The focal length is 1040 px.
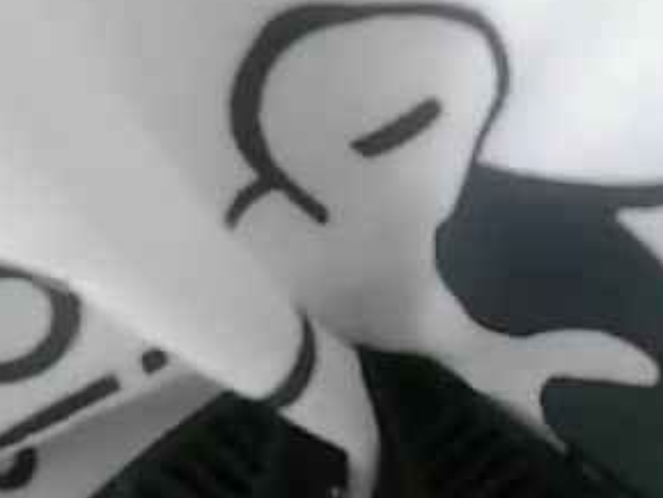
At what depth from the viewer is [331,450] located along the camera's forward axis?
4.77 inches

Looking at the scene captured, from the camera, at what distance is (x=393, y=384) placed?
0.387ft

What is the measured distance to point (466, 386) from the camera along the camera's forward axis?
11.4 cm

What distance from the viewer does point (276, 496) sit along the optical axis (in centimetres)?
10.3

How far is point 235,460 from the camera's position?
105 mm
